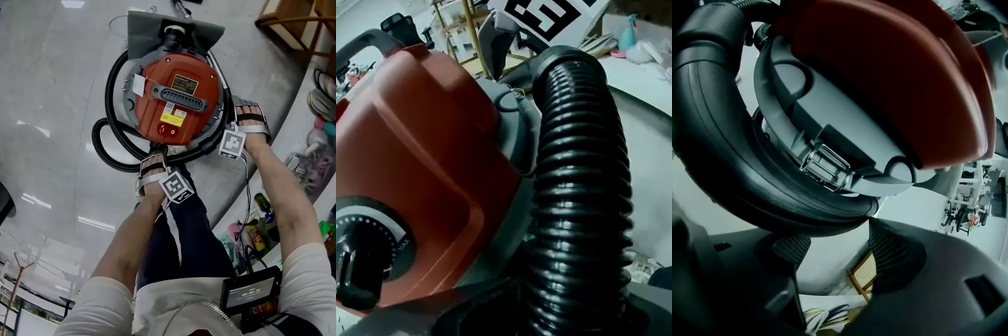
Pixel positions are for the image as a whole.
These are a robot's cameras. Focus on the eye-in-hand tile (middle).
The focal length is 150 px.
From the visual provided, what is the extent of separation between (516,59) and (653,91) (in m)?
0.776

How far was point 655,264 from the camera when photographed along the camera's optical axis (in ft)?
0.609

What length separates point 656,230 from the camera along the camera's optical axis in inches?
10.34

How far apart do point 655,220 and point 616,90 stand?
681 mm

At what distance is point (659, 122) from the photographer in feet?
1.457

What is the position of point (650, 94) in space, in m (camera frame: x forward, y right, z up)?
(0.350, 0.445, 0.277)

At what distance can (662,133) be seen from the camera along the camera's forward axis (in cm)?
41.2

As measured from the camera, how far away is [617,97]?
2.000ft

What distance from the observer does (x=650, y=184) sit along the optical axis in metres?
0.339

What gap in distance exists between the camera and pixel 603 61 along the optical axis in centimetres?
52.5

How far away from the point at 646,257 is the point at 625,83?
575 mm

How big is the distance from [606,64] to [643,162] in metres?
0.433

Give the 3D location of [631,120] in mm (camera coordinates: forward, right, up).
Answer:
(504, 504, 227)

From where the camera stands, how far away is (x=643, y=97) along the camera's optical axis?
37.0cm

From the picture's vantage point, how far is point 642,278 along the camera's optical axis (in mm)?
168

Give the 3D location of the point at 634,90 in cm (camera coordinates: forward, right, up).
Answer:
(39.5, 41.2, 29.7)
